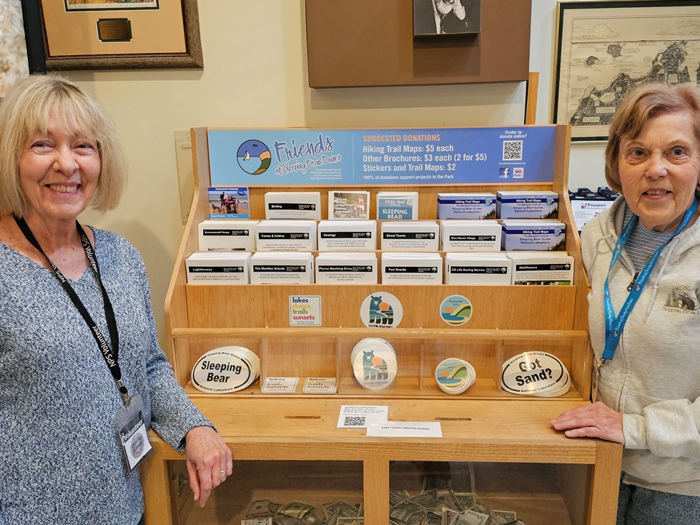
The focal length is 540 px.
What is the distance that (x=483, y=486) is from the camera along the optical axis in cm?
148

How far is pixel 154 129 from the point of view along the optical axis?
1975mm

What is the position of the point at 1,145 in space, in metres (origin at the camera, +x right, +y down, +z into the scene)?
(-0.66, -0.22, 1.07)

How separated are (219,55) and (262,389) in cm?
115

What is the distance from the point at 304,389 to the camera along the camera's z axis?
1564 millimetres

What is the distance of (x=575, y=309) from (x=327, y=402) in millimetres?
751

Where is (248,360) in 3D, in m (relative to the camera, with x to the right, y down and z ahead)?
(-0.29, 0.28, 1.60)

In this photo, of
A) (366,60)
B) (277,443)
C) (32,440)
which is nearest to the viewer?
(32,440)

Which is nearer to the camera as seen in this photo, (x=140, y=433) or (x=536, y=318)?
(x=140, y=433)

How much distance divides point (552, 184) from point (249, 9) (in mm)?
1176

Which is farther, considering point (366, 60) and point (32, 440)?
point (366, 60)

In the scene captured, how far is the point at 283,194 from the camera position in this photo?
1.75 m

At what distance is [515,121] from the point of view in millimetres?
1847

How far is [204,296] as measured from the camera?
1.63 m

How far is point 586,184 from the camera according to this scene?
2.11m

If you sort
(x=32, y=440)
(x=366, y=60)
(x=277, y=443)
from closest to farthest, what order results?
1. (x=32, y=440)
2. (x=277, y=443)
3. (x=366, y=60)

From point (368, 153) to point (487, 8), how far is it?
580 millimetres

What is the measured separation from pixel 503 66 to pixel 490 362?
0.94 meters

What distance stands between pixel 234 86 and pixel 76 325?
1111 mm

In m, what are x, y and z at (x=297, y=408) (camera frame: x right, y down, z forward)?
(-0.14, 0.40, 1.48)

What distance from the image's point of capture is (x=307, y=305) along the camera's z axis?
5.22 ft

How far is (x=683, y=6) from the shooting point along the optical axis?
6.32 ft

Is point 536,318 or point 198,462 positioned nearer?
point 198,462
